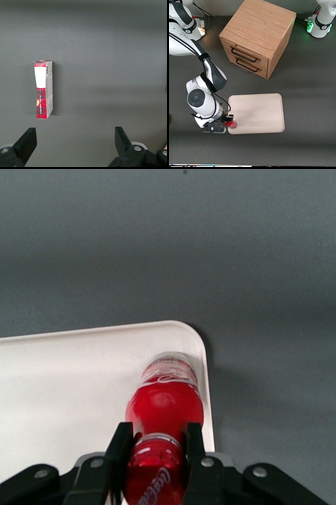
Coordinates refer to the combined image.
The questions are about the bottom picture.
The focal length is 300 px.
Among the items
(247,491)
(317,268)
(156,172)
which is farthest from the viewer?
(156,172)

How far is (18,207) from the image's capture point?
0.332 meters

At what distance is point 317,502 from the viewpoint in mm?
85

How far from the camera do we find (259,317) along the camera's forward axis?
29.9cm

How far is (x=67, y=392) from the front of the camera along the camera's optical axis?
0.324 metres

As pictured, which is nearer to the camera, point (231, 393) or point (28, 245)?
point (231, 393)

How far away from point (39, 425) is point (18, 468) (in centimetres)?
5.4

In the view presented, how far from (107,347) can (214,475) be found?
23.5 centimetres

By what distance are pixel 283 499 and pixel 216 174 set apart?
305mm

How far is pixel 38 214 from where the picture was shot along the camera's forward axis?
0.329 m

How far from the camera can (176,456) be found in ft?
0.425

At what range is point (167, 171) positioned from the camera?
311 mm

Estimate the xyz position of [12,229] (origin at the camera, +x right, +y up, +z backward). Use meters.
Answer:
(-0.171, 0.119, -0.333)

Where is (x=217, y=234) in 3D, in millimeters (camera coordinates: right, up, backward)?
(50, 104, -304)

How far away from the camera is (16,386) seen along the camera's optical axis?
33.1cm

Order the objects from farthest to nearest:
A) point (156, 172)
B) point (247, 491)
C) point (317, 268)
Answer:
point (156, 172) → point (317, 268) → point (247, 491)

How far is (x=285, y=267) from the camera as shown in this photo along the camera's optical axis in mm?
296

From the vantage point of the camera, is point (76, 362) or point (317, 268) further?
point (76, 362)

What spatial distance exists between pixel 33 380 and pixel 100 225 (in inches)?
7.16

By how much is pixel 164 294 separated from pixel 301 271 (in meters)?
0.137

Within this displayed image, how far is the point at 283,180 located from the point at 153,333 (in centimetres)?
20.1

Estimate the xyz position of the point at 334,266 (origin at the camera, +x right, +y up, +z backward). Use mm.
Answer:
(162, 69, -290)
